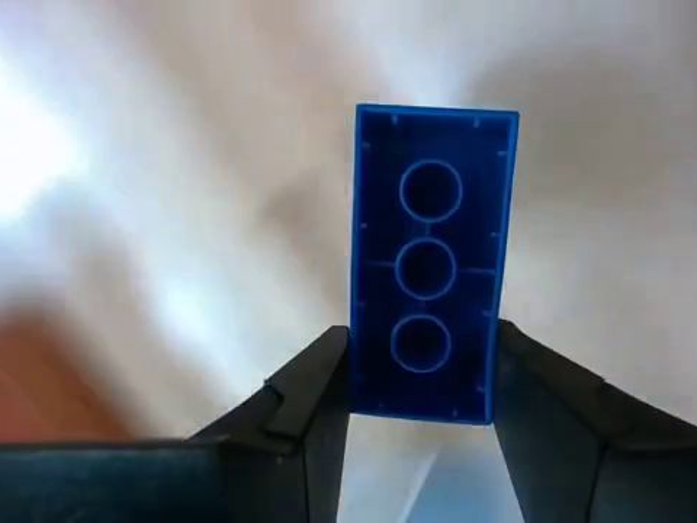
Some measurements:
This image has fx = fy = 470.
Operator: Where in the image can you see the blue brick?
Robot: (429, 262)
